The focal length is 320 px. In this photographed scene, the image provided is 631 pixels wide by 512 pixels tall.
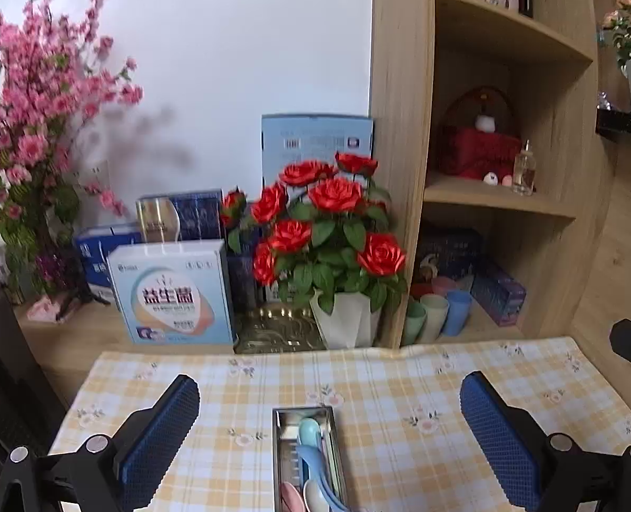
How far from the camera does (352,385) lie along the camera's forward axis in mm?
581

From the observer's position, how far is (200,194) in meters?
0.71

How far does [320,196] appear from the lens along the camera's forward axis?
18.36 inches

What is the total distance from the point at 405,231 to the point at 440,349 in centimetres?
29.3

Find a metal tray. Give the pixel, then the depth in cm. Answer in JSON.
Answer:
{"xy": [279, 464], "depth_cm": 39.9}

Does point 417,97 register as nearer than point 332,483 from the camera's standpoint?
No

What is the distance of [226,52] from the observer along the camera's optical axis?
725 mm

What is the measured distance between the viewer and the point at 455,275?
916mm

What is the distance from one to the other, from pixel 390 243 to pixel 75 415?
676 mm

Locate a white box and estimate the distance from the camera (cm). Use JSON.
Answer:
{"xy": [171, 295], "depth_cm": 66.5}

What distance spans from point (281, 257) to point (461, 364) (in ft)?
1.47

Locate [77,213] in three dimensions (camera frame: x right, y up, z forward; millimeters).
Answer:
(-772, 155, 838)

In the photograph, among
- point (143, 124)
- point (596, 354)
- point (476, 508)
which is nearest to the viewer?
point (476, 508)

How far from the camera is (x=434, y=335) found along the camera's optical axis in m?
0.73

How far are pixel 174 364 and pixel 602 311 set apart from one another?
3.384 ft

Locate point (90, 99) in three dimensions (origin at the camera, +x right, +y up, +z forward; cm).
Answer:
(-55.9, 40.2, 59.2)

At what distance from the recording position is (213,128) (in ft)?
2.65

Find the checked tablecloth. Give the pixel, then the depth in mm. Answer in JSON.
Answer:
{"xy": [409, 464], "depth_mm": 411}

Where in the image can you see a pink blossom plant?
(25, 142)

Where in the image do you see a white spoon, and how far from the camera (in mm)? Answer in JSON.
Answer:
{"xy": [319, 507], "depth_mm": 330}

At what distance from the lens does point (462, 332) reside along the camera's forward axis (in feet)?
2.52

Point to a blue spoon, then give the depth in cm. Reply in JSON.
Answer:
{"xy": [317, 464], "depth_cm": 38.3}

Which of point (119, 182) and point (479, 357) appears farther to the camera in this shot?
point (119, 182)
